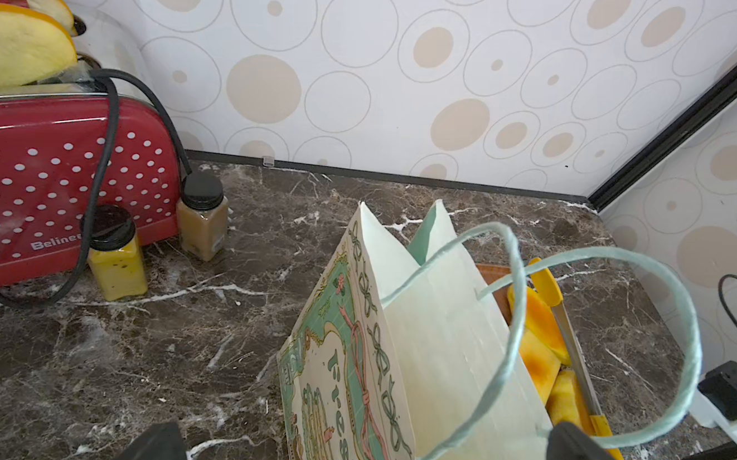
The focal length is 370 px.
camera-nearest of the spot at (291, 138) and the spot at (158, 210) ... the spot at (158, 210)
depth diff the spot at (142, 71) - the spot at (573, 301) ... -254mm
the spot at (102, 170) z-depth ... 314mm
